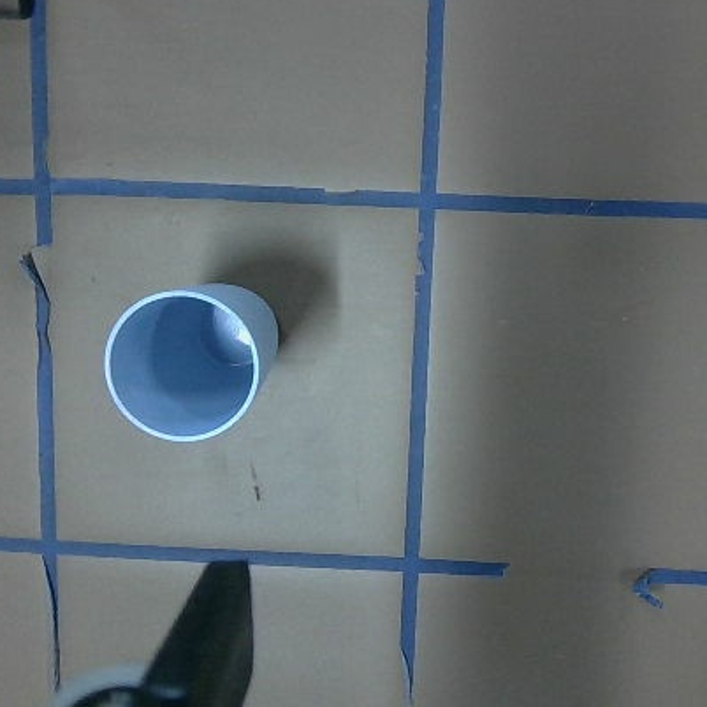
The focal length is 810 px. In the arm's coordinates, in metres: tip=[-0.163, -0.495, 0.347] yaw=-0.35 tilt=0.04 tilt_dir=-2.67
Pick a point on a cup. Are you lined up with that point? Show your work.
Cup: pixel (192, 350)
Going straight down, the gripper lands at: (464, 303)
Error right in the picture ≈ -0.173 m
Error up in the picture ≈ -0.028 m
Picture right, in the arm's axes = (cos(yaw), sin(yaw)) = (cos(-0.35), sin(-0.35)) = (0.939, -0.343)
Picture up, in the arm's axes = (-sin(yaw), cos(yaw)) = (0.343, 0.939)
Move = error right * picture right + error up * picture up = -0.173 * (0.939, -0.343) + (-0.028) * (0.343, 0.939) = (-0.172, 0.033) m
Goal = tip + move = (-0.163, -0.495) + (-0.172, 0.033) = (-0.335, -0.462) m
Distance to move = sqrt((-0.172)^2 + 0.033^2) = 0.175 m
Lined up (within 0.02 m)? 0.175 >= 0.02, so no
